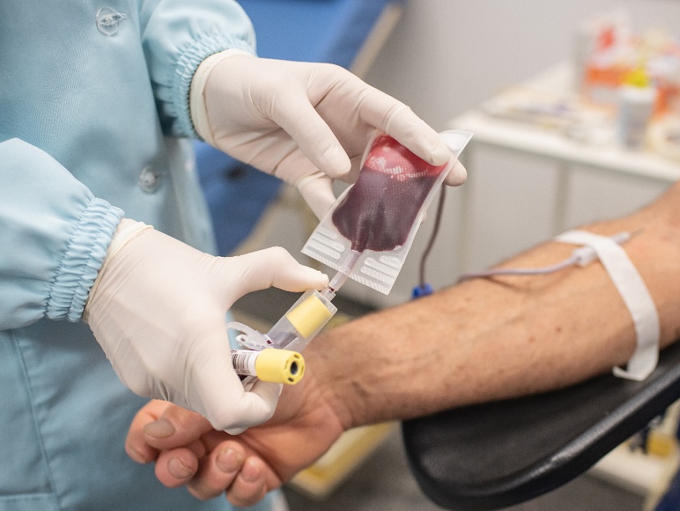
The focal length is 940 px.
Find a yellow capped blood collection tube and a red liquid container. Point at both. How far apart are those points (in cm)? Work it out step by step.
Yellow capped blood collection tube: at (269, 365), depth ≈ 52.0 cm
Red liquid container: at (385, 197), depth ≈ 58.1 cm
Difference in the image plane ≈ 11.8 cm
Depth difference = 58.1 − 52.0 = 6.1 cm
Distance = √(difference in the image plane² + depth difference²) = √(11.8² + 6.1²) = 13.3 cm
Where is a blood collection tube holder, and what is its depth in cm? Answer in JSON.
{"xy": [302, 321], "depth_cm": 56.3}
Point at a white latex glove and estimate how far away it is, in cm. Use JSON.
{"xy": [302, 120], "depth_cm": 60.8}
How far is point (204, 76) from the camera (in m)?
0.653
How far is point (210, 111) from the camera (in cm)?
66.5
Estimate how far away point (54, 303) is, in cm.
55.7
